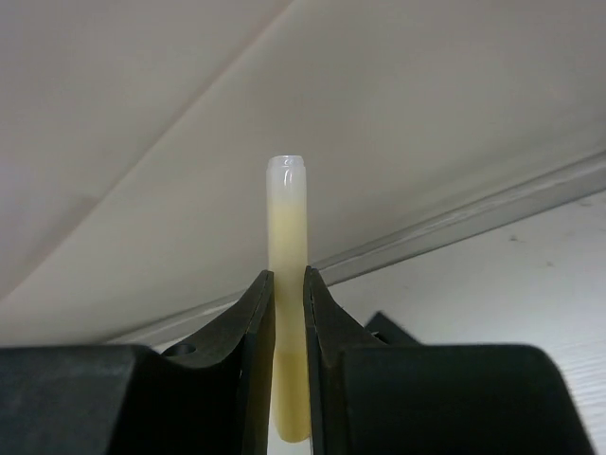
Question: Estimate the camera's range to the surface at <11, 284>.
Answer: Estimated at 469 millimeters.

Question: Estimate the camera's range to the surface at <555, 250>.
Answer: Estimated at 389 millimeters.

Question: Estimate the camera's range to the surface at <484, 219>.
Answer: Estimated at 447 millimeters.

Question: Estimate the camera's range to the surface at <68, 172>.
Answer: Estimated at 340 millimeters.

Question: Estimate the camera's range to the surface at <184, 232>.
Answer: Estimated at 434 millimeters.

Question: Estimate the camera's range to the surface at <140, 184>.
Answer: Estimated at 364 millimeters.

